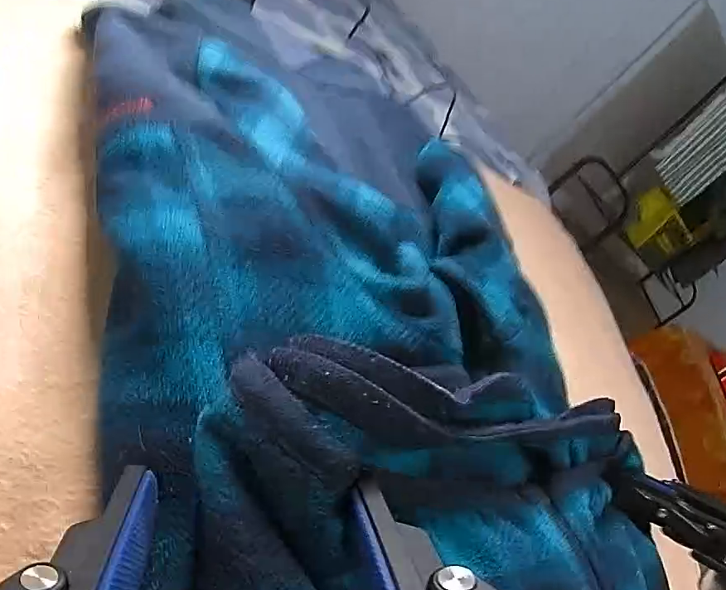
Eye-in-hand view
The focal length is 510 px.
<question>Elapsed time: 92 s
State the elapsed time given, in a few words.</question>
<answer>92 seconds</answer>
<question>camera to the point seen at x=604, y=184 distance pls
Report lengths in inches. Just the number.</question>
<answer>78.7</answer>
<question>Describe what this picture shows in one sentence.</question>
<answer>A gripper reaches towards a fleecy teal and navy garment lying on a light wood-coloured surface, with another gripper at the right edge and household items in the background.</answer>
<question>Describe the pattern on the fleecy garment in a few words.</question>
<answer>Blurred checks or plaid</answer>
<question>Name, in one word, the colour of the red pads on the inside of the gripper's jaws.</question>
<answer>Blue</answer>
